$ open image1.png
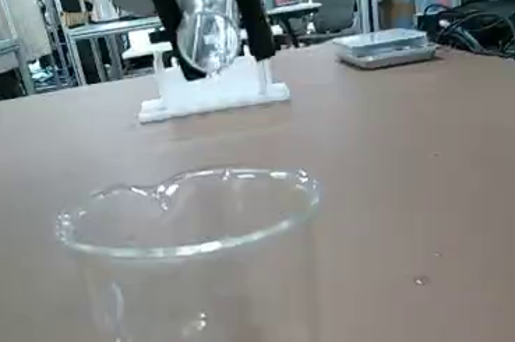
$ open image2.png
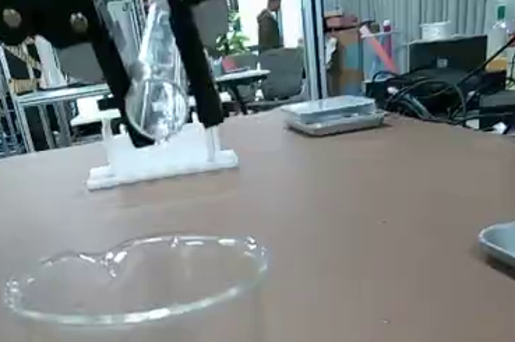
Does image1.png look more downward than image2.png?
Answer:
yes
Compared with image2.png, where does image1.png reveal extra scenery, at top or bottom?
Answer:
bottom
